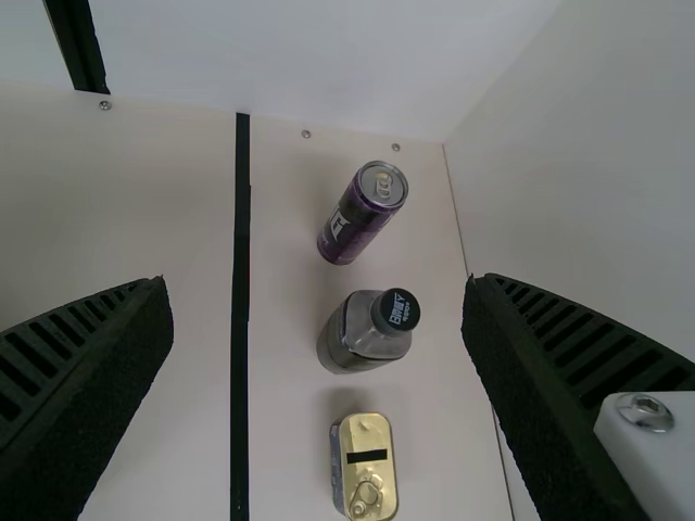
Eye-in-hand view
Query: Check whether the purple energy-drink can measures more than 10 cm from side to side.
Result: No
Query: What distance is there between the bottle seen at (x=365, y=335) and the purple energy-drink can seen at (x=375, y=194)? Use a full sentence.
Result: A straight line from the bottle seen at (x=365, y=335) to the purple energy-drink can seen at (x=375, y=194) would be 13.7 cm long.
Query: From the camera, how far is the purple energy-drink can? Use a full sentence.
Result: From the lens, the purple energy-drink can is about 41.8 cm away.
